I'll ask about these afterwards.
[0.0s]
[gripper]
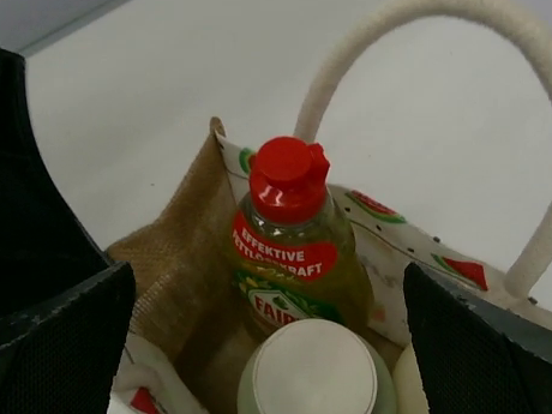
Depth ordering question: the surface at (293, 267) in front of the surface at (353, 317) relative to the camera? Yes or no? Yes.
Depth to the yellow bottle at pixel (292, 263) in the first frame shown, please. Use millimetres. 192 millimeters.
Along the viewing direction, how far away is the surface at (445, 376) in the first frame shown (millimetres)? 112 millimeters.
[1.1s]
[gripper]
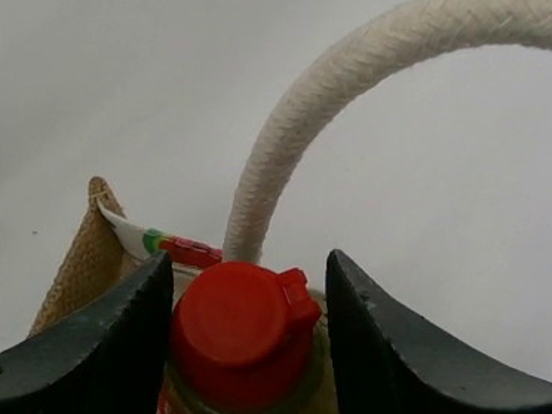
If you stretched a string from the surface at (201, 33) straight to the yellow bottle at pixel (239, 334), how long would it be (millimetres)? 371 millimeters.
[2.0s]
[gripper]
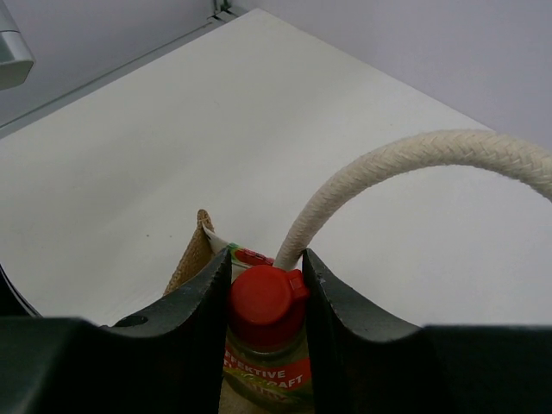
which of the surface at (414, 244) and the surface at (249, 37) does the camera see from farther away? The surface at (249, 37).
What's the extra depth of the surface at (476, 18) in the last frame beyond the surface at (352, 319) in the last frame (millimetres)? 312 millimeters.
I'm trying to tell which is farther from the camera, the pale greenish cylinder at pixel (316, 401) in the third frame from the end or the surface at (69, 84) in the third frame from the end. The surface at (69, 84) in the third frame from the end.
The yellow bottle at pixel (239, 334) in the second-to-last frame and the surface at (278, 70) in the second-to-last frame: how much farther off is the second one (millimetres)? 311 millimeters.
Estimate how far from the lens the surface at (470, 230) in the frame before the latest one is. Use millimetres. 347 millimeters.
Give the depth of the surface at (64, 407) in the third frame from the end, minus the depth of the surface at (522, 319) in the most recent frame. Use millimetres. -213 millimeters.
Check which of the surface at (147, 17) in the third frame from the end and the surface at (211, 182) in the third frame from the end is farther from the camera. The surface at (147, 17) in the third frame from the end.
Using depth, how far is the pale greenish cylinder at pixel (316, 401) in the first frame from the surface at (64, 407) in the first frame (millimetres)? 97 millimeters.
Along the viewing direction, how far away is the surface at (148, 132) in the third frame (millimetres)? 439 millimeters.
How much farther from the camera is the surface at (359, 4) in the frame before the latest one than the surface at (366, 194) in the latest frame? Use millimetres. 59 millimeters.
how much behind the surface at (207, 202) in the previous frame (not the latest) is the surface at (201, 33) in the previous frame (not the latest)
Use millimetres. 77 millimeters.
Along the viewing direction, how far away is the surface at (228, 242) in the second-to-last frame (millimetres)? 126 millimeters.
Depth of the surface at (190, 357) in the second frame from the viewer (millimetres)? 108 millimeters.
